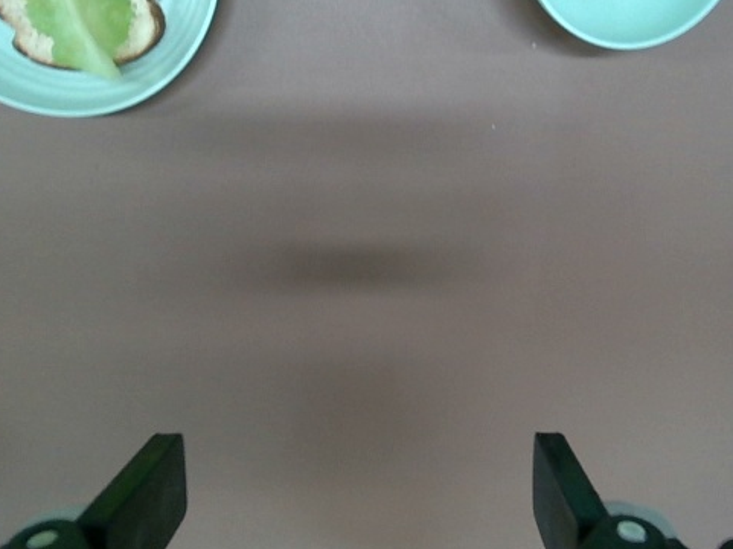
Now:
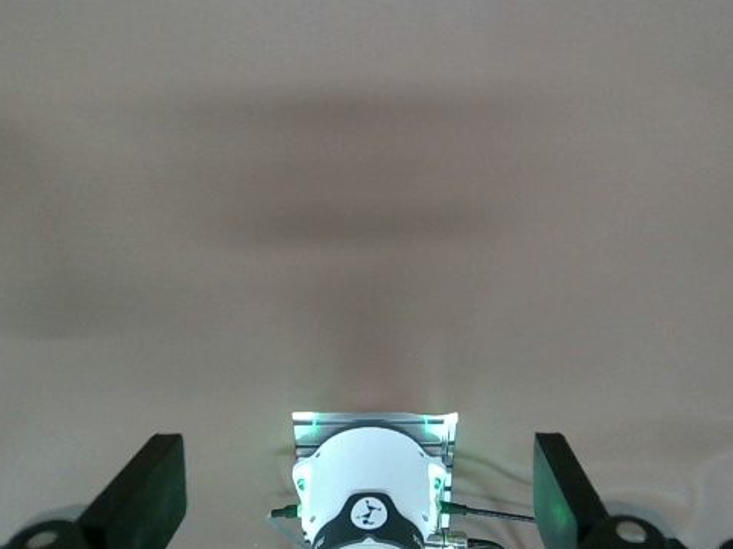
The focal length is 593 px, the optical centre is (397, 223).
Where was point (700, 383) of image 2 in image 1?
out of view
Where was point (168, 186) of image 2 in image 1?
hidden
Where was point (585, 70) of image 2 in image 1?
[633, 373]
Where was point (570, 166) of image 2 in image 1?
[614, 466]
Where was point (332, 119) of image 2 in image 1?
[352, 424]
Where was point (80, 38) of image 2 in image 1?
[67, 342]
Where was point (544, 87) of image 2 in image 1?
[588, 390]
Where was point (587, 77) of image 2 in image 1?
[634, 378]
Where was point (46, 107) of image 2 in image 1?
[20, 411]
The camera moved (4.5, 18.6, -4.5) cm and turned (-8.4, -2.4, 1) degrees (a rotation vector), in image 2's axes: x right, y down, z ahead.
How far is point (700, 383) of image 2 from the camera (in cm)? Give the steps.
In image 1: out of view, so can't triangulate
Estimated depth ~ 69.2 cm
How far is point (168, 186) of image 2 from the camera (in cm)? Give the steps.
In image 1: hidden, so can't triangulate
Estimated depth ~ 56.3 cm
